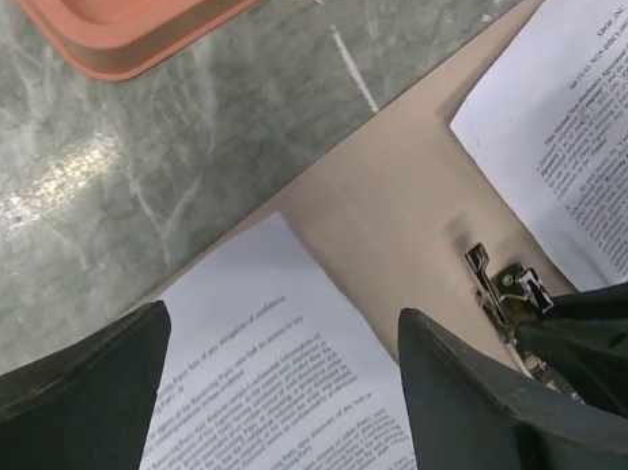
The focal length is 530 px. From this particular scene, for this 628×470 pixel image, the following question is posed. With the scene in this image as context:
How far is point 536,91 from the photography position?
10.40 inches

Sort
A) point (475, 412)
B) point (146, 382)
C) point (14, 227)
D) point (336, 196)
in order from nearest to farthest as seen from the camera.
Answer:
point (475, 412)
point (146, 382)
point (14, 227)
point (336, 196)

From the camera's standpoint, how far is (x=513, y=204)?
0.27 meters

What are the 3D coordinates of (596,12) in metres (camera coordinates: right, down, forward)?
(0.139, -0.109, 0.267)

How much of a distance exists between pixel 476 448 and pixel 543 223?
8.53 inches

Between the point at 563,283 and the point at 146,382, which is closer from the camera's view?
the point at 146,382

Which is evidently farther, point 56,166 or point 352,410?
point 352,410

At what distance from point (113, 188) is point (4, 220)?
4.4cm

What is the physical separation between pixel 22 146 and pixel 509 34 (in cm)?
22.1

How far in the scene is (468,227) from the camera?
0.871 feet

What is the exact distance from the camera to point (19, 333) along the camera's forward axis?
8.53 inches

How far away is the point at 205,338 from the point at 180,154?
3.24 inches

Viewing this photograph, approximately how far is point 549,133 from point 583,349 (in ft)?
0.36

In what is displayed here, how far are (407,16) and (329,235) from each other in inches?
4.10

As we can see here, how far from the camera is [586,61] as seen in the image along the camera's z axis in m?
0.27

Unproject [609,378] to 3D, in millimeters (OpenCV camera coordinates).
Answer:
(124, 60, 222)

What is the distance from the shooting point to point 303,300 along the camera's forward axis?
24.8 cm

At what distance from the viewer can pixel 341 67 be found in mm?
238

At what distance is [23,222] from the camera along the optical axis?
21.1cm

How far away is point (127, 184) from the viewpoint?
22.0cm

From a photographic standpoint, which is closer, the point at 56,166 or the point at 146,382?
the point at 146,382

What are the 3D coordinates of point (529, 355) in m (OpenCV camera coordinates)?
(0.115, 0.065, 0.284)

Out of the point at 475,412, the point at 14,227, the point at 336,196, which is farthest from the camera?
the point at 336,196
